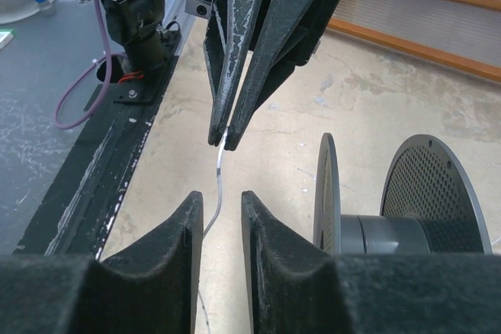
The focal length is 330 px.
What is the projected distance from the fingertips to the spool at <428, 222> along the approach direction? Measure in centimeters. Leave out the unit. 1.7
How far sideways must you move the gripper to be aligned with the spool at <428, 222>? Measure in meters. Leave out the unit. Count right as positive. +0.129
